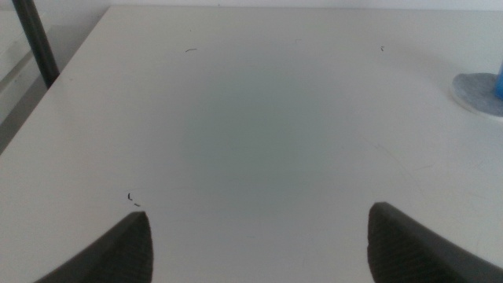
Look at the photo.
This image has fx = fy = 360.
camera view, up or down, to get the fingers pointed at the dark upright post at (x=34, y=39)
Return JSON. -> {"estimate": "up"}
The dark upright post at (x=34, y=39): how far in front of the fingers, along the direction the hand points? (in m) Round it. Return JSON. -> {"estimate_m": 0.28}
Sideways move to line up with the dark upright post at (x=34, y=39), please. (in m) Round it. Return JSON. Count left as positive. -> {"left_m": 0.23}
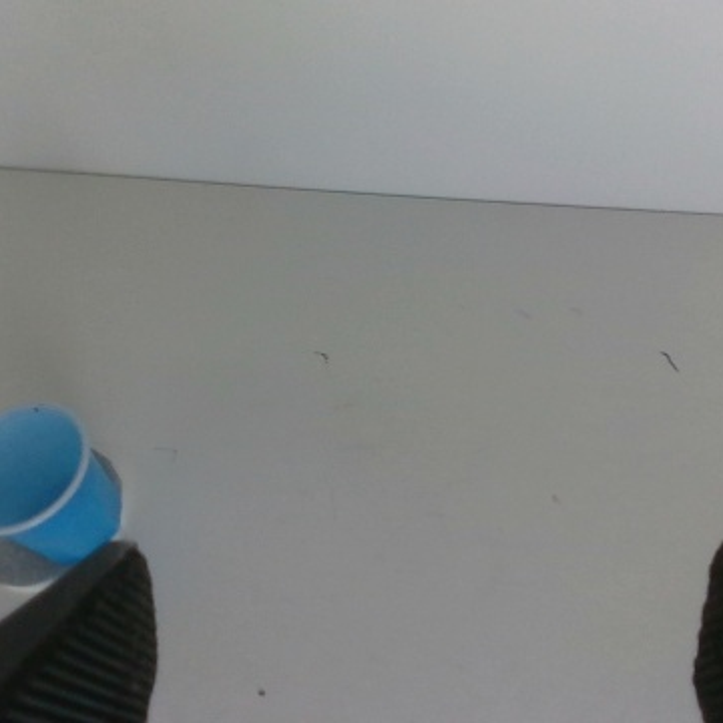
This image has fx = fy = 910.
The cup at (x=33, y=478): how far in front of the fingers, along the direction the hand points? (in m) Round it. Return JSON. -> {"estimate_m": 0.33}
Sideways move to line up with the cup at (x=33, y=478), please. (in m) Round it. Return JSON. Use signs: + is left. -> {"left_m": 0.19}
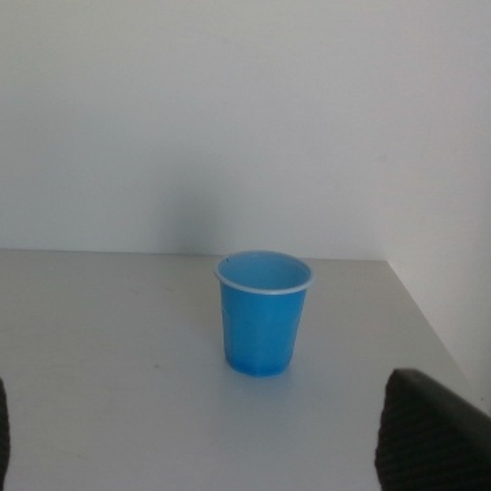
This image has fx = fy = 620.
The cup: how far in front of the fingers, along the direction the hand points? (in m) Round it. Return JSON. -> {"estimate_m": 0.28}
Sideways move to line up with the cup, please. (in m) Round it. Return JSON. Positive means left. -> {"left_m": -0.06}
